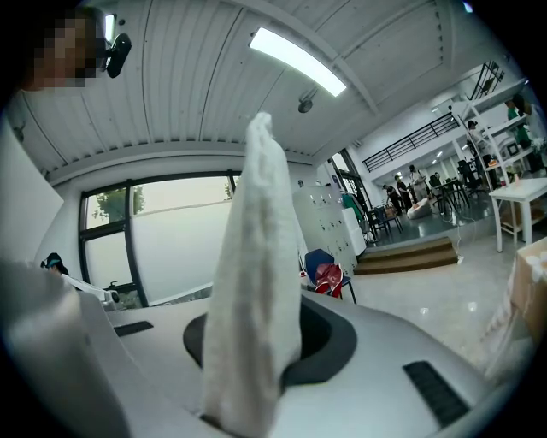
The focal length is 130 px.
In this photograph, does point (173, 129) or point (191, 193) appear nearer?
point (173, 129)

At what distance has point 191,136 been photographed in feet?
4.88

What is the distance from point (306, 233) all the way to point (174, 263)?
209.3cm

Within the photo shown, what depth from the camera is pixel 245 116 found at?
4.943ft

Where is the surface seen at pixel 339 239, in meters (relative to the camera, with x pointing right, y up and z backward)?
(1.179, -0.288, -2.161)

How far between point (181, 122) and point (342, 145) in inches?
118.18

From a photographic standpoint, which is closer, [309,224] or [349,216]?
[309,224]

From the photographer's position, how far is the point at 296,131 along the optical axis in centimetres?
208.0

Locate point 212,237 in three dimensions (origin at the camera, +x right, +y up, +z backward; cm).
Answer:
(-91.8, -21.6, -183.4)

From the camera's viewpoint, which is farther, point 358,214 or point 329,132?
point 358,214

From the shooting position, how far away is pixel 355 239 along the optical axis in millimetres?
2389

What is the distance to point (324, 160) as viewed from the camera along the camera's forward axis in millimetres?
2909

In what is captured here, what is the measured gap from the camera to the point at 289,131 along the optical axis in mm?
2045

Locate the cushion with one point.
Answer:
[257, 282]

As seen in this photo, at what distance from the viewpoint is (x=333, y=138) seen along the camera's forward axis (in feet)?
8.19

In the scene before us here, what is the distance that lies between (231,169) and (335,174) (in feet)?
10.45

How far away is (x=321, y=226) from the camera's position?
1988 millimetres

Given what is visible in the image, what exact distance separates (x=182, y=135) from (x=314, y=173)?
2.87m
